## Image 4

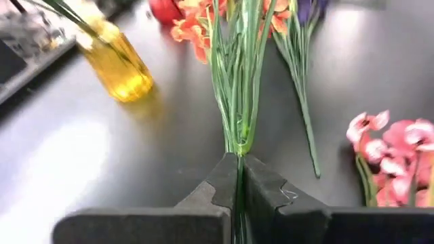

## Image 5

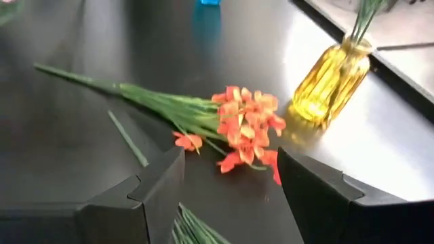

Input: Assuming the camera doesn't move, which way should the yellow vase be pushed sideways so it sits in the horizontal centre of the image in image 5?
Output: left
